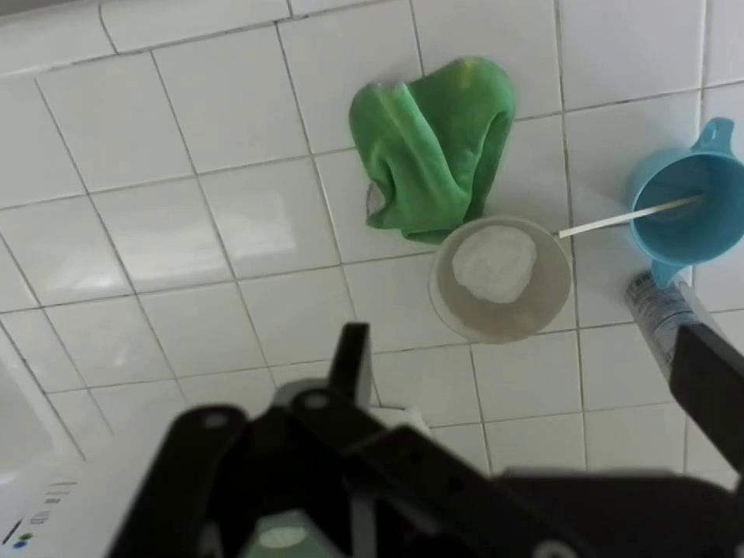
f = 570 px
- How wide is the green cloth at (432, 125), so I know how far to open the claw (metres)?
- ~0.125 m
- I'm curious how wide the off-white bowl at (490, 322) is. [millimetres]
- ~130 mm
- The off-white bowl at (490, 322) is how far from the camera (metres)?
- ~0.540 m
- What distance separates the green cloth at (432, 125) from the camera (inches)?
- ~18.9 in
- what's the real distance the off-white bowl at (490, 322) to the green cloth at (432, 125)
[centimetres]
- ~19.1 cm
